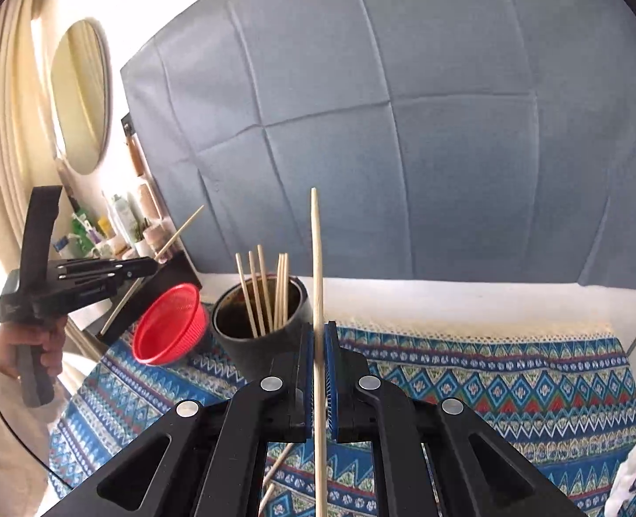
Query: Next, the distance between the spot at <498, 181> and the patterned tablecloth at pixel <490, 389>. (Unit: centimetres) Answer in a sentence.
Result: Going straight from the spot at <498, 181> to the patterned tablecloth at pixel <490, 389> covers 28.4 cm.
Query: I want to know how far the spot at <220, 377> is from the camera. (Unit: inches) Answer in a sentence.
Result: The range from the camera to the spot at <220, 377> is 15.3 in.
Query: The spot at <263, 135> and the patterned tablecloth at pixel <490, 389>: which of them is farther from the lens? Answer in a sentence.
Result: Of the spot at <263, 135> and the patterned tablecloth at pixel <490, 389>, the more distant from the viewpoint is the spot at <263, 135>.
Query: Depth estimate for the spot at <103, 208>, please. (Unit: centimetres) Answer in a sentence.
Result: From the lens, the spot at <103, 208> is about 75.7 cm away.
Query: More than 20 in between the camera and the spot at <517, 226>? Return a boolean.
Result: False
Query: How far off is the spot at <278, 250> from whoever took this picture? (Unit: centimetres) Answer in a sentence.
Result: The distance between the lens and the spot at <278, 250> is 55.7 cm.
